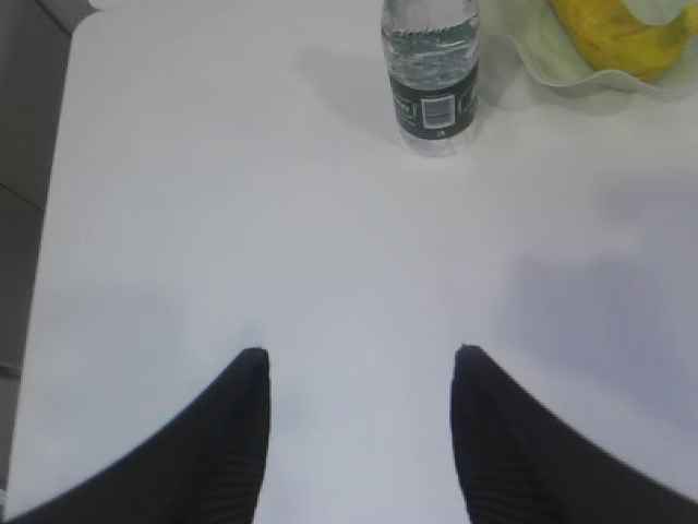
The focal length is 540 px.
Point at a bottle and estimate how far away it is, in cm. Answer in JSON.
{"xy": [433, 76], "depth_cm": 32.1}
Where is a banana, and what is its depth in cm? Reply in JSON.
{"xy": [622, 33], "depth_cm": 36.3}
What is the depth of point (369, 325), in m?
0.356
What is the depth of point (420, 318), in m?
0.351
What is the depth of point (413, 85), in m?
0.330
